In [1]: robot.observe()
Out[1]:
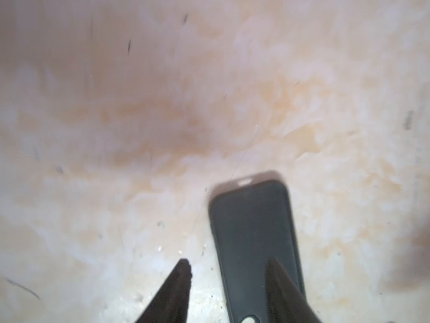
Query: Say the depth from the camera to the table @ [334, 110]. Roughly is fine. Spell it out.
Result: Eighteen centimetres.
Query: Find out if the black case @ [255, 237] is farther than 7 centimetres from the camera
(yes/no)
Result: Yes.
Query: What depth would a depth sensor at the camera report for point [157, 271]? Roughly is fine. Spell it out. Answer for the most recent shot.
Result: Sixteen centimetres.
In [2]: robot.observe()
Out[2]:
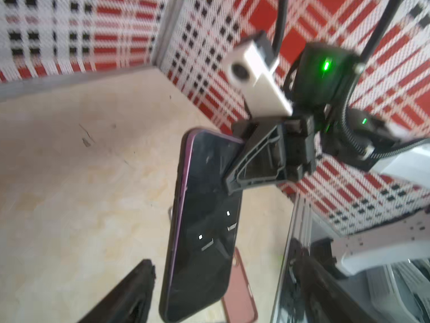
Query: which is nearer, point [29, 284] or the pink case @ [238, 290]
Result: Point [29, 284].
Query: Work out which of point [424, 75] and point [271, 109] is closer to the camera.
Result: Point [271, 109].
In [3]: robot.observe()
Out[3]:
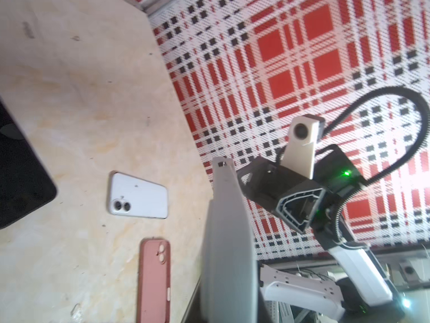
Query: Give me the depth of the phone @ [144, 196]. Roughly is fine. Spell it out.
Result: Forty-one centimetres.
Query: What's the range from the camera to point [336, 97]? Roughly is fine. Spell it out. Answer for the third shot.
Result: Fifty-seven centimetres.
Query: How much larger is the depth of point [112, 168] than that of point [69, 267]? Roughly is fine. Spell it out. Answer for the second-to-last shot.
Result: Twelve centimetres.
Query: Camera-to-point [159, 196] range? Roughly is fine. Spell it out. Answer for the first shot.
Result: Fifteen centimetres.
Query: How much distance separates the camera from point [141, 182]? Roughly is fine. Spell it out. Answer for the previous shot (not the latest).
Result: Forty-five centimetres.
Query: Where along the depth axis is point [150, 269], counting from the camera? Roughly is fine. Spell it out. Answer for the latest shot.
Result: Thirty-eight centimetres.
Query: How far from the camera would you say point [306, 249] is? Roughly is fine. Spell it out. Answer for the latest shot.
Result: Seventy-five centimetres.
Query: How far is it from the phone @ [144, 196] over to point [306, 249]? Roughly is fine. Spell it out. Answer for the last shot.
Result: Sixty-seven centimetres.
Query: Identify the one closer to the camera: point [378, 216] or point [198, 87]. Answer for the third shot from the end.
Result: Point [198, 87].
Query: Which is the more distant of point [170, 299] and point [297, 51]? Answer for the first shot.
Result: Point [297, 51].
